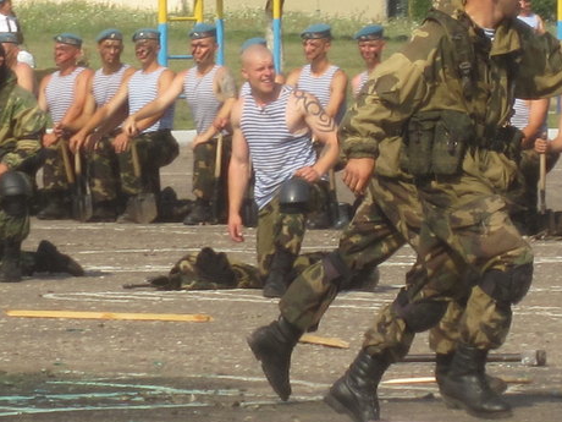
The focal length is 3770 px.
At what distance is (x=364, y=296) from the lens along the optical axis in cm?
2294

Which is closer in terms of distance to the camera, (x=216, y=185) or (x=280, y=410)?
(x=280, y=410)

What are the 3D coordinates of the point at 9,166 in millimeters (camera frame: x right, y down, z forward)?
(-1833, -297, 25381)

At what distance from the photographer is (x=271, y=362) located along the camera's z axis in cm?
1525

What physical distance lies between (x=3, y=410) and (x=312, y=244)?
13.0 m

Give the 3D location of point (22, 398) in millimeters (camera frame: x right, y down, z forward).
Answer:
(-1099, 795, 15996)

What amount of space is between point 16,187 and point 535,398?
9413 mm

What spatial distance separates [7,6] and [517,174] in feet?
94.9

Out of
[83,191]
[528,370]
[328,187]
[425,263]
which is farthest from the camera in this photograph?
[83,191]

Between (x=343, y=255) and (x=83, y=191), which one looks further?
(x=83, y=191)

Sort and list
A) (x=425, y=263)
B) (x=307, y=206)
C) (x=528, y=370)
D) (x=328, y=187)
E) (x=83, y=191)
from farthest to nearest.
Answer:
(x=83, y=191) > (x=328, y=187) > (x=307, y=206) > (x=528, y=370) > (x=425, y=263)

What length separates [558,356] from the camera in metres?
18.4

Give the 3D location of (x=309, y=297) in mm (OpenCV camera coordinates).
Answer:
(115, 349, 15150)

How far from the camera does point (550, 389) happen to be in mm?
16524

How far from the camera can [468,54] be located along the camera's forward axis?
1432cm

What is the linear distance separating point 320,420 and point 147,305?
719 centimetres

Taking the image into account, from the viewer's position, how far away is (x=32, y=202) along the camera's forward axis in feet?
86.3

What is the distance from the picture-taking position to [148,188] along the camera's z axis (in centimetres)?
3289

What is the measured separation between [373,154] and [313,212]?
28.5 feet

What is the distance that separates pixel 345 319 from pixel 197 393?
15.9 ft

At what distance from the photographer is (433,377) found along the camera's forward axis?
1720 centimetres

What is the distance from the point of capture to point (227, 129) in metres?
31.9
